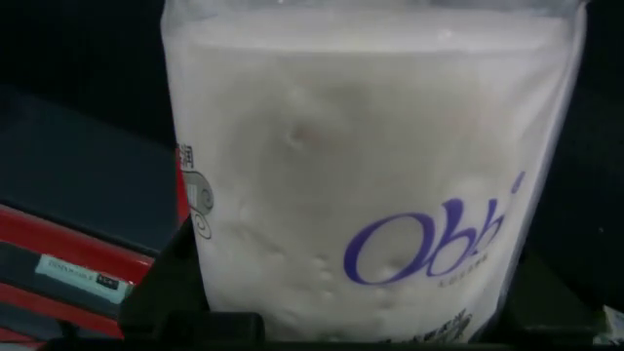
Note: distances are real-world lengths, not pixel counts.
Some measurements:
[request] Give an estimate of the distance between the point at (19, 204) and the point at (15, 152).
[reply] 6.7 cm
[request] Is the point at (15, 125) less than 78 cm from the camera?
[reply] yes
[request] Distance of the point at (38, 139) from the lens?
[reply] 36.9 cm
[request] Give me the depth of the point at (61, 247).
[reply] 33.3 cm
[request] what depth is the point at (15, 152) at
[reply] 35.5 cm
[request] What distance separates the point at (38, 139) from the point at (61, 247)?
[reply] 13.3 cm
